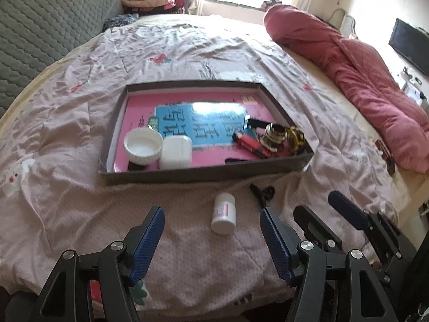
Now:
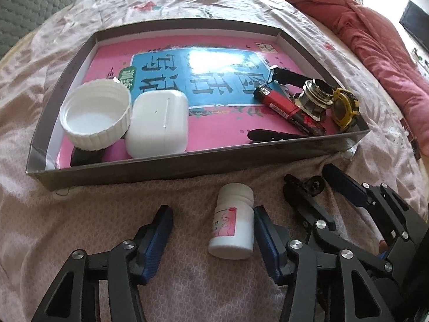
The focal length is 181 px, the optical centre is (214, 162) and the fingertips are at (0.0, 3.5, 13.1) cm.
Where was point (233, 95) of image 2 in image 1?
[219, 138]
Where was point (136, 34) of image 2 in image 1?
[156, 89]
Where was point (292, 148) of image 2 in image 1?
[254, 167]
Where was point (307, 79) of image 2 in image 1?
[268, 124]
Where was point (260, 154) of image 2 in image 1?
[234, 170]
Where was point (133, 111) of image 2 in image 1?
[163, 147]
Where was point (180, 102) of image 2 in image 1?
[188, 143]
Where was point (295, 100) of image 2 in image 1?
[260, 139]
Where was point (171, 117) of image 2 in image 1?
[183, 152]
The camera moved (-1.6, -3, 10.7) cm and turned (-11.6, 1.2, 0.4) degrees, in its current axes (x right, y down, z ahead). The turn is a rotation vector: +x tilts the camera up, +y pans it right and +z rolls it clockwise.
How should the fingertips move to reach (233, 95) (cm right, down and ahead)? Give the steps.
Same point in image 1: (219, 138)
Lens distortion: small
With the camera's turn undone = (219, 138) rotated by (11.6, -1.2, -0.4) degrees = (215, 99)
Parallax in x = 215 - 233 = -18 px
Pixels from centre = 215 - 214 = 1 px
Depth = (focal length · move right - pixels from centre · move ahead) / parallax = (181 · (-1.6) - 1 · 10.7) / (-18) = (-289.6 - 10.7) / (-18) = -300.3 / (-18) = 16.7 cm
Right of the camera ≈ 1.9 cm
Down from the camera ≈ -6.6 cm
Offset = (right, down, depth) - fingertips = (1.9, -6.6, 16.7) - (0.0, 3.5, 13.1) = (1.9, -10.1, 3.6) cm
Between the fingers? no
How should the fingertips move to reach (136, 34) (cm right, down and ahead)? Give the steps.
Same point in image 1: (156, 89)
Lens distortion: too large to triangulate
Depth ≈ 19.6 cm
Right of the camera ≈ -11.3 cm
Down from the camera ≈ -18.6 cm
Offset = (right, down, depth) - fingertips = (-11.3, -18.6, 19.6) - (0.0, 3.5, 13.1) = (-11.3, -22.1, 6.5) cm
Between the fingers? no
